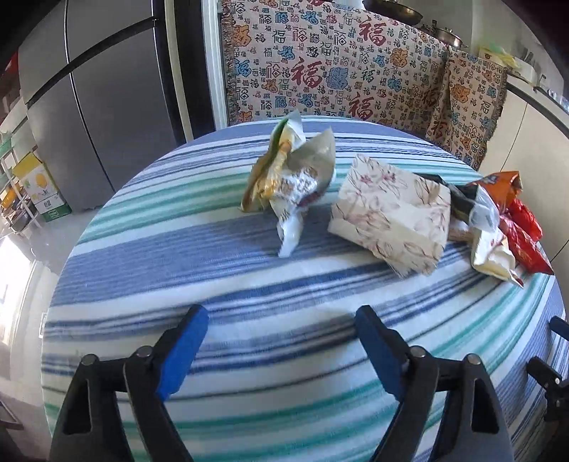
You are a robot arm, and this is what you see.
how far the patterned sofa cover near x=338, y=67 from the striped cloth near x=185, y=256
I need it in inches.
about 33.9 inches
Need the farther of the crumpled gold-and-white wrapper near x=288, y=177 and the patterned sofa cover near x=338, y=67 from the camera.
the patterned sofa cover
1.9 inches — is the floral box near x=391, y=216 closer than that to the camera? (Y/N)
N
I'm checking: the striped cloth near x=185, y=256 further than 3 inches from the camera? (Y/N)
Y
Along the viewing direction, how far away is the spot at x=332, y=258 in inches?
about 5.8 inches
